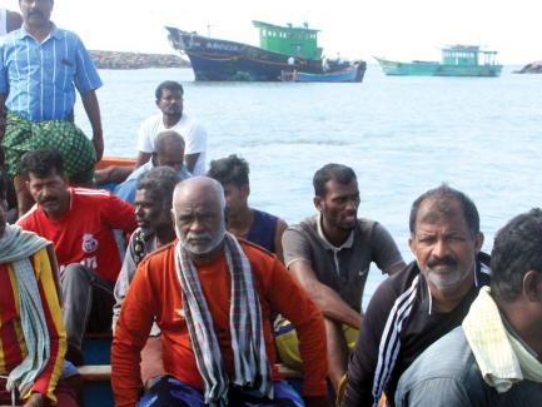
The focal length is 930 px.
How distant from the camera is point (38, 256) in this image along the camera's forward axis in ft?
11.4

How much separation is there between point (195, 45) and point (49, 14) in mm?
47365

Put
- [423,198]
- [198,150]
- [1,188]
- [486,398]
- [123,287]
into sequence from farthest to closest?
1. [198,150]
2. [123,287]
3. [1,188]
4. [423,198]
5. [486,398]

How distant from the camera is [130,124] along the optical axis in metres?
30.3

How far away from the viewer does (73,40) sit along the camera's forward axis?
5694 mm

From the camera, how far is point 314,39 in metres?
60.2

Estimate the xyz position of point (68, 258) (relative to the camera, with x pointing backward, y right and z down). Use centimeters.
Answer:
(-454, -100, 27)

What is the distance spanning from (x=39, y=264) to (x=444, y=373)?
6.32ft

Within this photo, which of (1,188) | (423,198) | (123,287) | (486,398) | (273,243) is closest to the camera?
(486,398)

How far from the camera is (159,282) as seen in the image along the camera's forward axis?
11.5 ft

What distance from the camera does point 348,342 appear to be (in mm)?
4257

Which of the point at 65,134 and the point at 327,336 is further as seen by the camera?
the point at 65,134

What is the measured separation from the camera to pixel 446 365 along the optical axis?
6.68 ft

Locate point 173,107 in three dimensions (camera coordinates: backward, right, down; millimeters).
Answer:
(-7127, -750, -739)

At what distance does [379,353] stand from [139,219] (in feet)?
5.70

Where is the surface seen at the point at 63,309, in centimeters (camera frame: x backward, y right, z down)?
(-398, -90, 46)

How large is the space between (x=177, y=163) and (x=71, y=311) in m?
2.00

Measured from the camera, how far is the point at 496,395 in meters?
2.02

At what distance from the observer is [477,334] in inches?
80.3

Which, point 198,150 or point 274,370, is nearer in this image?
point 274,370

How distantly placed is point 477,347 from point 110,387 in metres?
2.49

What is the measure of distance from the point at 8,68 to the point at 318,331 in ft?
9.75

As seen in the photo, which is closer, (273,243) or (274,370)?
(274,370)
